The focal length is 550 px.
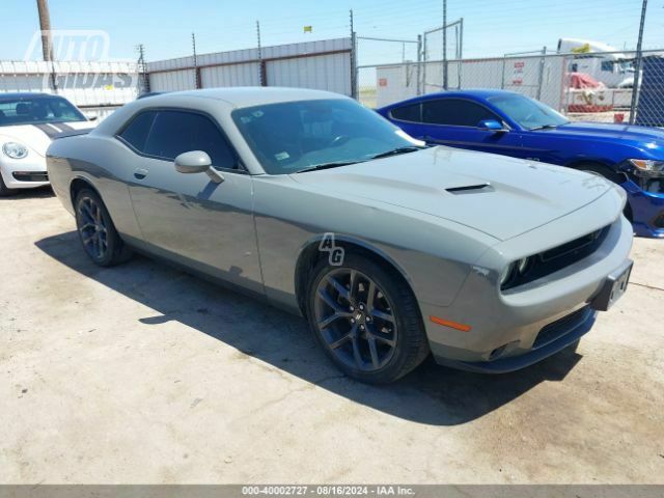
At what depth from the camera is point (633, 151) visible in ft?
17.1

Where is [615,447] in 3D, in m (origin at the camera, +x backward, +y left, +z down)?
(-2.39, -1.23, 0.86)

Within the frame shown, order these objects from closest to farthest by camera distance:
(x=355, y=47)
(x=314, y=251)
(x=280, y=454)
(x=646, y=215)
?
(x=280, y=454) < (x=314, y=251) < (x=646, y=215) < (x=355, y=47)

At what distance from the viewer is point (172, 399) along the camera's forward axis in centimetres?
287

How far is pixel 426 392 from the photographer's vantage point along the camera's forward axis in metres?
2.85

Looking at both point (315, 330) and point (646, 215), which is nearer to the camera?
point (315, 330)

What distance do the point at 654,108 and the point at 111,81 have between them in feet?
54.0

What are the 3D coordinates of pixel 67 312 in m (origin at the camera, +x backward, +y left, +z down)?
(-4.00, 1.92, 0.46)

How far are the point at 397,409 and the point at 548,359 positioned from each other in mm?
984

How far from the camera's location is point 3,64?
52.9 ft

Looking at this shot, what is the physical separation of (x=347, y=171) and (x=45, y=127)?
6.55m

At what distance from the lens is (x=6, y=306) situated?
13.7 feet

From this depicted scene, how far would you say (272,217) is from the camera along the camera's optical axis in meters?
3.05

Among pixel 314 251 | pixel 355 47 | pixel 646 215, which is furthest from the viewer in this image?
pixel 355 47

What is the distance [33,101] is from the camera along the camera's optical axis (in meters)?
8.48

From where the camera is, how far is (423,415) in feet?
8.73

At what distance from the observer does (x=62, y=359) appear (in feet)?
10.9

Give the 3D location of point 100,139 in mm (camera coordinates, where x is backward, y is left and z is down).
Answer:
(-4578, 1933, -912)

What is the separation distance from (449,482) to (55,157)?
15.0 ft

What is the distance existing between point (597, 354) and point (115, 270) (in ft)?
12.6

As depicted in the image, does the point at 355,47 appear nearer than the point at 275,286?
No

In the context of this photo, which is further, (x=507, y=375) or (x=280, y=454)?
(x=507, y=375)

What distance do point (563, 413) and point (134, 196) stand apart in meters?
3.19
